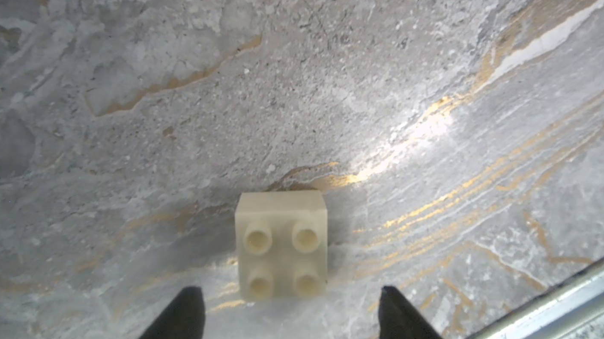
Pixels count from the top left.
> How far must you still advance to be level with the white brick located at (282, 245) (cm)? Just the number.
1.4
